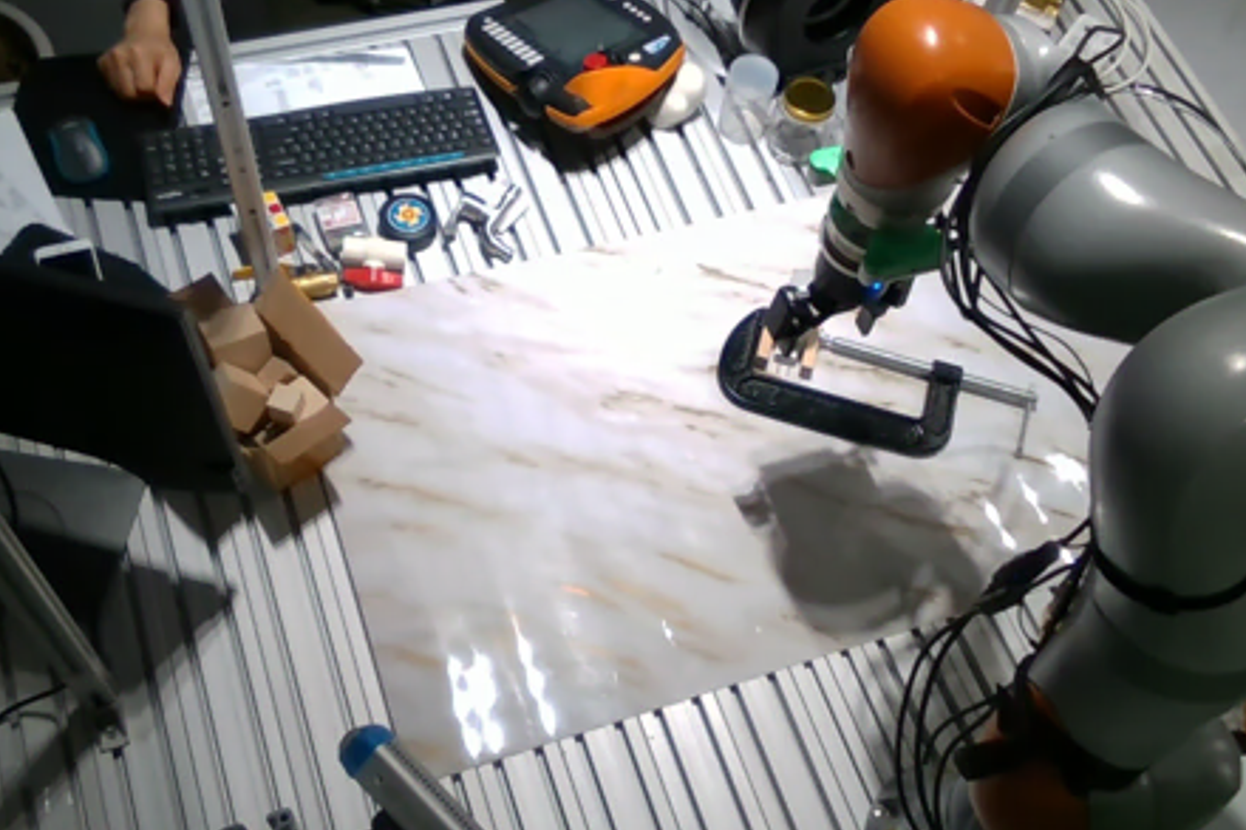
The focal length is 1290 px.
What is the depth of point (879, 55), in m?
0.966
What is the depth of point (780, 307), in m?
1.249
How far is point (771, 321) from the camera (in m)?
1.273
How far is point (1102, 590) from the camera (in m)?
0.864
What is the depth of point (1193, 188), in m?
0.814
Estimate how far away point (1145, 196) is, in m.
0.814
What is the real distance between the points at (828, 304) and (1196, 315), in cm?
53.9
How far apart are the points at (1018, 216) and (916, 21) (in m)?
0.192
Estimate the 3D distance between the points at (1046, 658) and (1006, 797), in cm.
10.9
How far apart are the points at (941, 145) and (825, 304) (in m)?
0.282
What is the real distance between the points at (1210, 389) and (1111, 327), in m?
0.163
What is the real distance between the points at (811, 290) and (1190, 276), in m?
0.469
